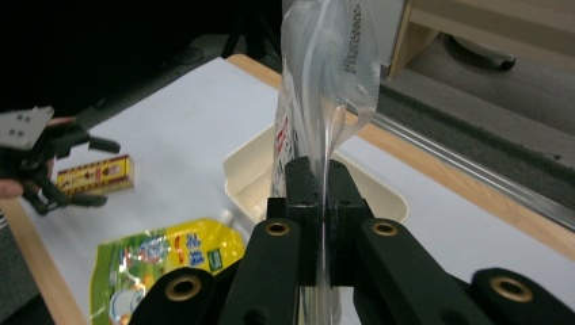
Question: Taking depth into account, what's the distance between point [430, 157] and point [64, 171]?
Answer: About 0.65 meters

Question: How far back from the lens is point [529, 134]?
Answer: About 1.30 meters

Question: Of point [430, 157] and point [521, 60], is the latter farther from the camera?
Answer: Yes

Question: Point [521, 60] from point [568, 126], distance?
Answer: About 0.52 meters

